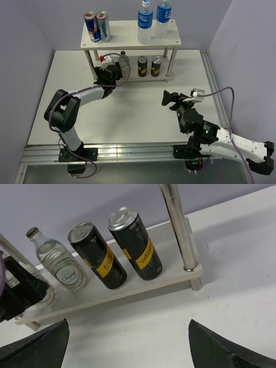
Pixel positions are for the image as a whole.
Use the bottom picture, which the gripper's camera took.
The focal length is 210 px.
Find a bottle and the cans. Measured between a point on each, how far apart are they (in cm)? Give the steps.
Bottle: at (58, 265), depth: about 45.3 cm
Cans: at (136, 246), depth: about 36.5 cm
Difference in the image plane: about 16.8 cm
Depth difference = 45.3 - 36.5 = 8.8 cm
Distance = sqrt(difference in the image plane^2 + depth difference^2) = sqrt(16.8^2 + 8.8^2) = 19.0 cm
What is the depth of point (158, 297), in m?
0.487
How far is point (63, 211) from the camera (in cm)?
65.5
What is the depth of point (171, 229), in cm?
51.5
